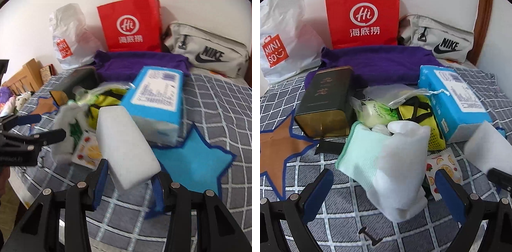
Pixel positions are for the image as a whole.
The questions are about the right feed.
depth to the mint-cuffed glove at <386, 168>:
11 centimetres
depth reading for pixel <458, 165>:
16 centimetres
range pixel <312, 209> to the mint-cuffed glove at <386, 168>:
7 centimetres
pixel <423, 53> depth:
35 centimetres
foreground pick, pixel <279, 107> vs pixel <312, 209>:
pixel <312, 209>
pixel <377, 203> depth estimate:
12 centimetres
viewer distance to pixel <464, 78>:
34 centimetres
